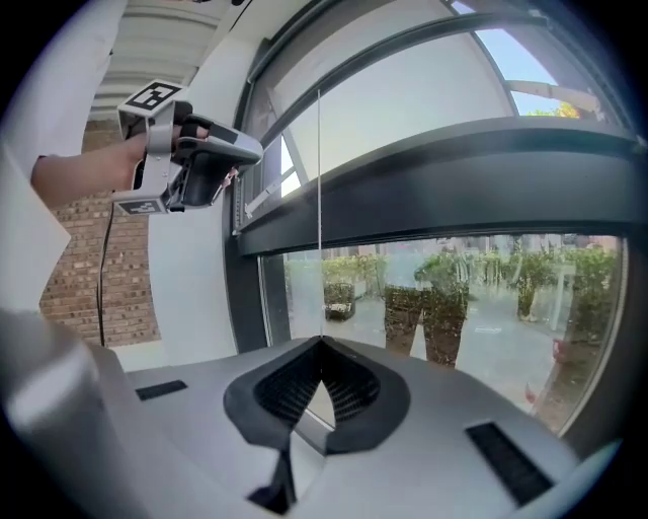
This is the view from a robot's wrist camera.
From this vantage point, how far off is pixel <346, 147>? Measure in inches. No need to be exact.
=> 19in
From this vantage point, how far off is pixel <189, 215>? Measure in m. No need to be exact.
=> 0.40m
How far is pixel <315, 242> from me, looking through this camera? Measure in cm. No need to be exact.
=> 23cm
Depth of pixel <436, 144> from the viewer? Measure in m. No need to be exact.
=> 0.10m
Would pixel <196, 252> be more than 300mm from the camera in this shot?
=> Yes
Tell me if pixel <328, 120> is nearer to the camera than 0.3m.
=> No
